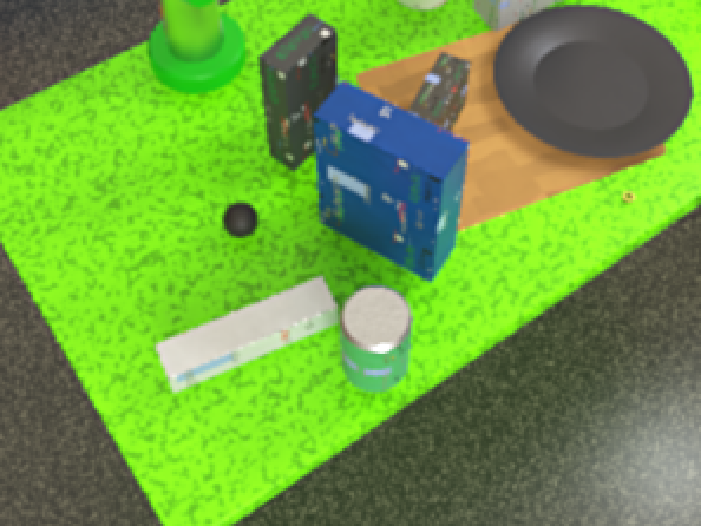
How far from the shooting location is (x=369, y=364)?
41.94 inches

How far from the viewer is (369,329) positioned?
1.046 metres

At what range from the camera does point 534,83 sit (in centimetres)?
133.1

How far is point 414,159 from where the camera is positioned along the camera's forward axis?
3.354ft

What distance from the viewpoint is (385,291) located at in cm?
106.6

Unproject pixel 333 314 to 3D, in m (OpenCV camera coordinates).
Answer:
(-0.017, 0.056, 1.150)

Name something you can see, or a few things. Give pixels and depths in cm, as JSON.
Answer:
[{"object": "box", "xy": [388, 180], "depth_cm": 107.0}, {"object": "can", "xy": [376, 338], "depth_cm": 104.0}]

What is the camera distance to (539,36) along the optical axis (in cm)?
136.3

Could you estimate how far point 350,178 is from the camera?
111.0cm

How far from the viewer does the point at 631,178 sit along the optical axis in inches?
49.77
